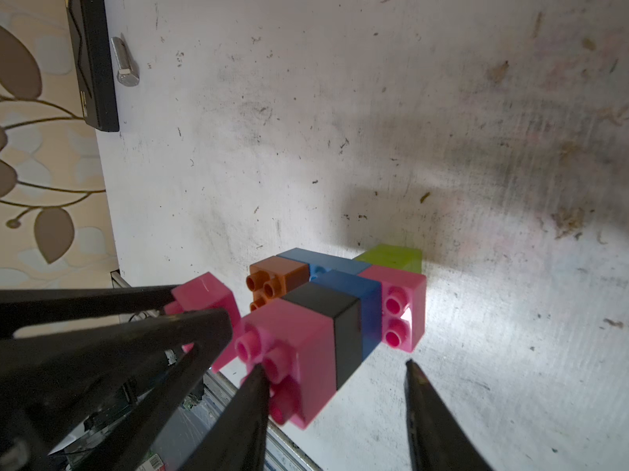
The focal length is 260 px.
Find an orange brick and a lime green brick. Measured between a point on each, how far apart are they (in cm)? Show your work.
Orange brick: pixel (278, 275), depth ≈ 15.4 cm
Lime green brick: pixel (385, 256), depth ≈ 17.4 cm
Offset in the image plane ≈ 6.7 cm
Depth offset = 17.4 - 15.4 = 2.0 cm
Total distance = sqrt(offset in the image plane^2 + depth offset^2) = sqrt(6.7^2 + 2.0^2) = 7.0 cm
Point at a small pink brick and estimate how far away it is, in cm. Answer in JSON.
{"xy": [202, 293], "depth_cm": 13.8}
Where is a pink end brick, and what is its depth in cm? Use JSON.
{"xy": [404, 285], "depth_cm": 13.3}
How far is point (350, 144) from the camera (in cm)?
18.7
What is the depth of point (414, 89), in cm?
15.7
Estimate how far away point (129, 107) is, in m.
0.375
